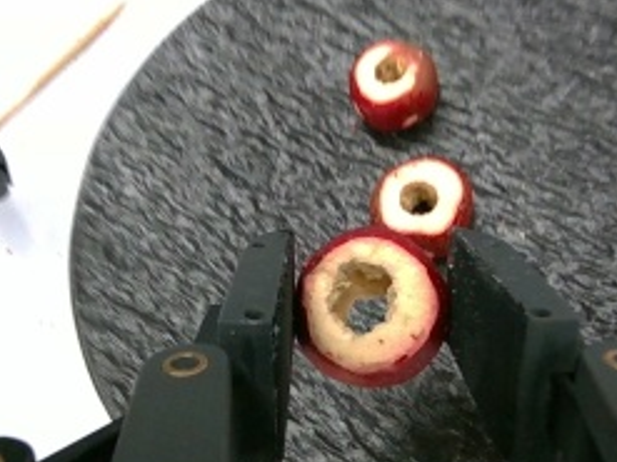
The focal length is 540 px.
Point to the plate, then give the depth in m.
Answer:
(593, 111), 0.161 m

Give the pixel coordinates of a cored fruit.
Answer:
(370, 305)

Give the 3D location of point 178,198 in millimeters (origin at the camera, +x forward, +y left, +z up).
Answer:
(198, 47, 12)

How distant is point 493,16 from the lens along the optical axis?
182 mm

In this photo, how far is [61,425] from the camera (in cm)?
19.7

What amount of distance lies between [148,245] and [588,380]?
157mm

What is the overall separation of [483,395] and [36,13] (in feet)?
0.962

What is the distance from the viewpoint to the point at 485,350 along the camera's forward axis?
0.083 meters

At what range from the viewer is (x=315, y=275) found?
86 mm

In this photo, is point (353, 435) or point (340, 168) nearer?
point (353, 435)

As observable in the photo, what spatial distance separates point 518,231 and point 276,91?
0.329 feet

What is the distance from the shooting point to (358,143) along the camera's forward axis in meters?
0.188

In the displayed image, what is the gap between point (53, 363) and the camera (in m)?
0.207

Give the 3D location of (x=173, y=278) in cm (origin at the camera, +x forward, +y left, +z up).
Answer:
(18.7, 4.6, -1.6)

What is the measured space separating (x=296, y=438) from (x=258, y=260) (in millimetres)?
84

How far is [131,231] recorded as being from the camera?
195 millimetres

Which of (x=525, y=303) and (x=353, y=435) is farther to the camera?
(x=353, y=435)

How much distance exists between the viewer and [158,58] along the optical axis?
8.34 inches
